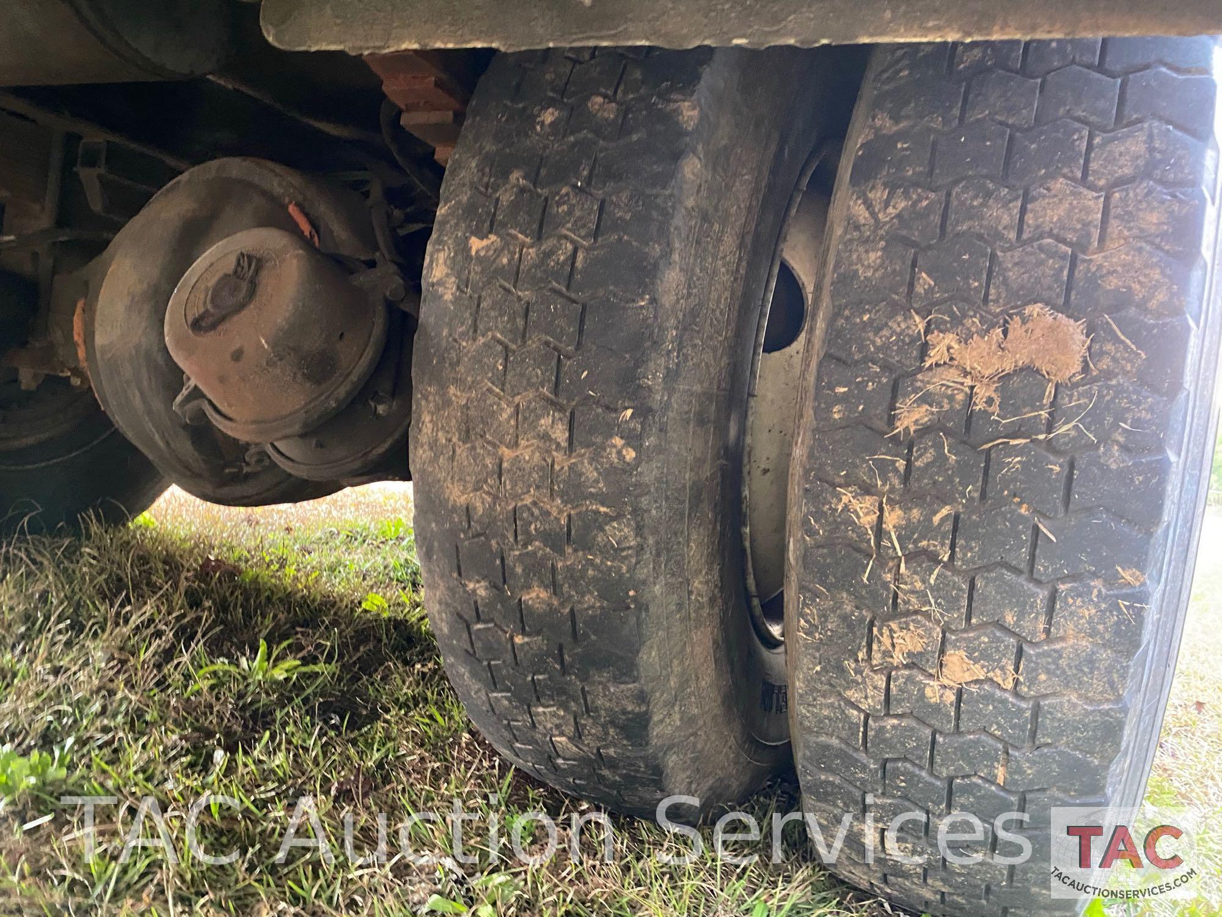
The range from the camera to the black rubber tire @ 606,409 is 43 inches.
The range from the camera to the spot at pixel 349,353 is 55 inches.
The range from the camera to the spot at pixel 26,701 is 57 inches.
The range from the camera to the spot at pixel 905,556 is 40 inches.
